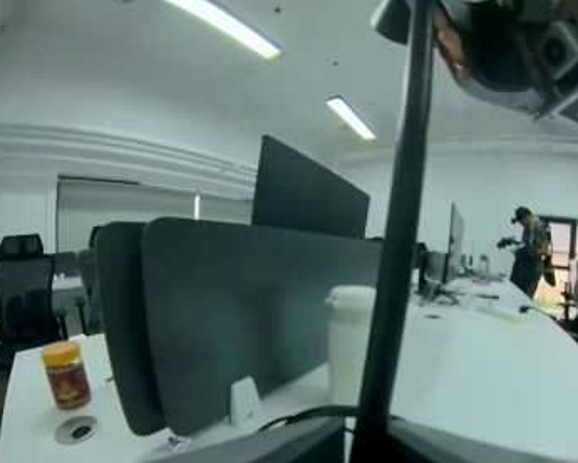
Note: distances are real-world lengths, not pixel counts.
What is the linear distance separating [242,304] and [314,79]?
4.062 meters

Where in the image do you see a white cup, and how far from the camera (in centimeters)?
[352, 339], 29.5 centimeters

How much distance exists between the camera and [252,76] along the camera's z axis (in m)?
3.598

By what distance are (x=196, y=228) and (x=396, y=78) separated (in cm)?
410.8

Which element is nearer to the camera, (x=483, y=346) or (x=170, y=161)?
(x=483, y=346)

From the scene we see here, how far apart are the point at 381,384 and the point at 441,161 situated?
5.241 metres

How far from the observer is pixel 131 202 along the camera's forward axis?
308.9 cm

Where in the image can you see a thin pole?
(394,249)

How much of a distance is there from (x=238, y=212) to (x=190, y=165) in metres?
1.183

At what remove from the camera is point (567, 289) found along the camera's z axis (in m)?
2.453

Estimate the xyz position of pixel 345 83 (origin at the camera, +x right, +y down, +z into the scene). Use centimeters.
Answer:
(73.5, -224.1, 364.9)

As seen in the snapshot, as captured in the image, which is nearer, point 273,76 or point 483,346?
point 483,346

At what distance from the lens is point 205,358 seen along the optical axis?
268 mm

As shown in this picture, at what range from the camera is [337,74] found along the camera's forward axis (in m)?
3.485

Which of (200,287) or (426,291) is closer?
(200,287)

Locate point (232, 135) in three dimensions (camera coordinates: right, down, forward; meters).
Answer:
(-0.882, -1.471, 4.014)

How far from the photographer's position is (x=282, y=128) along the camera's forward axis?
4.763m

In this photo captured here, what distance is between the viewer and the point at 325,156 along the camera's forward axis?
5.793 m

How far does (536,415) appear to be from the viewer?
18.6cm
